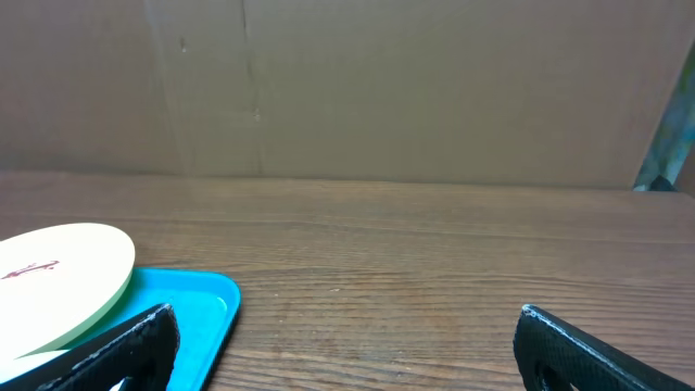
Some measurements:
depth at the spot at pixel [256, 356] (centimeters): 30
depth at the yellow-green plate @ [65, 266] (centimeters): 37
depth at the spot at pixel [517, 369] (centimeters): 28
depth at the spot at pixel [93, 343] (centimeters): 7
depth at the spot at pixel [401, 158] (centimeters): 59
